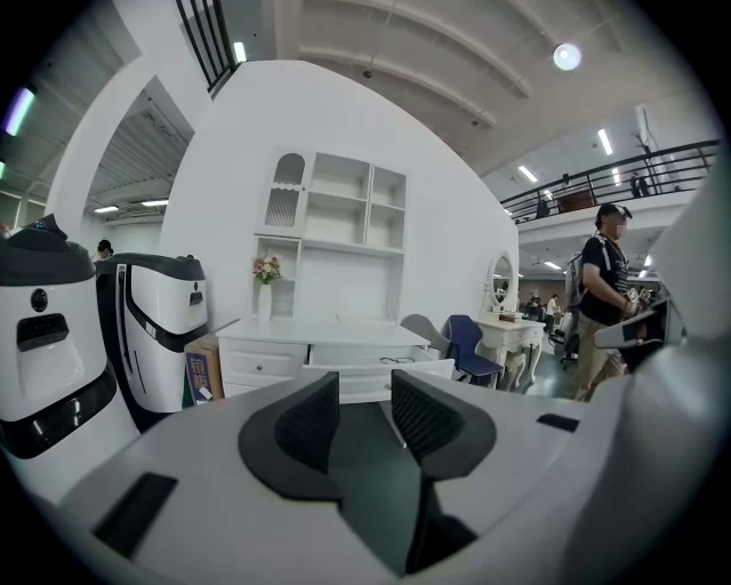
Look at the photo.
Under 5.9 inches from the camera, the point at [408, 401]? Yes.
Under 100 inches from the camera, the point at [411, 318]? Yes.
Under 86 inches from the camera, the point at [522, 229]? No.
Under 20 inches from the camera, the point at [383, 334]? No.
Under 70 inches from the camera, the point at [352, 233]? Yes.
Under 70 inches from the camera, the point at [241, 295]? Yes.
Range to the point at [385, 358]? The point at [385, 358] sits about 35.1 inches away.
